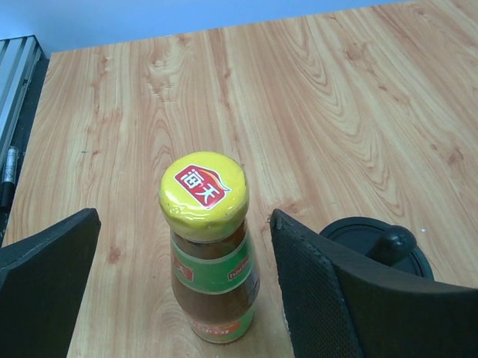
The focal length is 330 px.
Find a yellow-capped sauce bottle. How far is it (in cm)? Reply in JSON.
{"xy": [205, 190], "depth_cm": 11.6}
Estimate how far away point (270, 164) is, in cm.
35.1
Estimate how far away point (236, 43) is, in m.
0.480
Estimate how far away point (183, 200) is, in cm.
11.6
